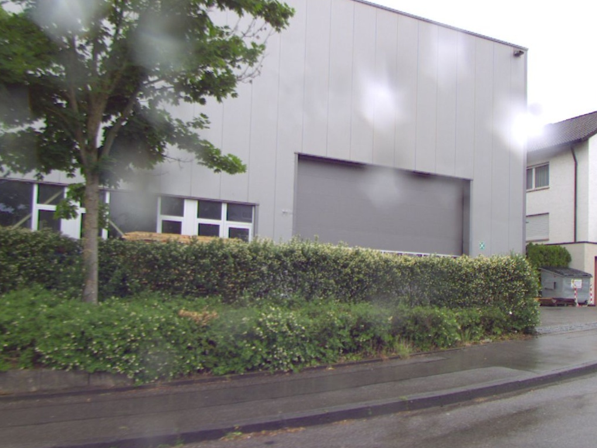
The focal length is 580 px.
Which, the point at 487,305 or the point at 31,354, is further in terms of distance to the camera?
the point at 487,305

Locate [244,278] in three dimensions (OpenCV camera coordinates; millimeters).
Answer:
(-884, 870, 9583)

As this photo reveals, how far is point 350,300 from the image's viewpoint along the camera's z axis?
10.3 meters

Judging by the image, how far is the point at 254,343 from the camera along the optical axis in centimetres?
762

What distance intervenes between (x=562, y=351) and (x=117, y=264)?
733 cm

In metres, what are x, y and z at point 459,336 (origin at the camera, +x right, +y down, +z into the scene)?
(2.77, 1.87, 9.98)

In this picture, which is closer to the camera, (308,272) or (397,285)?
(308,272)

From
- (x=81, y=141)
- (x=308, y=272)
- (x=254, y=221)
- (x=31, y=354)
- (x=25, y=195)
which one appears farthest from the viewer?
(x=254, y=221)

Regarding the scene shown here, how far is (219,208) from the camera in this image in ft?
63.3

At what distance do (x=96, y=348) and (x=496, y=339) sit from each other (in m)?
7.16

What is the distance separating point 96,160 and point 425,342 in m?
5.88

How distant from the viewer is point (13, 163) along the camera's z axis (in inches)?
356

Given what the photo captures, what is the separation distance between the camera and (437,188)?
78.2 feet

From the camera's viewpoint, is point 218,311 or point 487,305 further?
point 487,305

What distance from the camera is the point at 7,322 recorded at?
6732mm

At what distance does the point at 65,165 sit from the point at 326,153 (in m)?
13.1

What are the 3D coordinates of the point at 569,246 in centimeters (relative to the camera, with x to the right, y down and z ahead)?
(1203, 97, 2604)

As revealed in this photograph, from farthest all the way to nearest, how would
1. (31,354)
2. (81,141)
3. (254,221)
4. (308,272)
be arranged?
(254,221)
(308,272)
(81,141)
(31,354)

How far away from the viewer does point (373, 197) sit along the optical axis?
73.8ft

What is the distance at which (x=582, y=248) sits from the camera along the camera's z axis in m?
25.9

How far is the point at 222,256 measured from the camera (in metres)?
9.43

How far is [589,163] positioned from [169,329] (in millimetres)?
28369

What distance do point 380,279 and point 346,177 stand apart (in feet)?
38.3
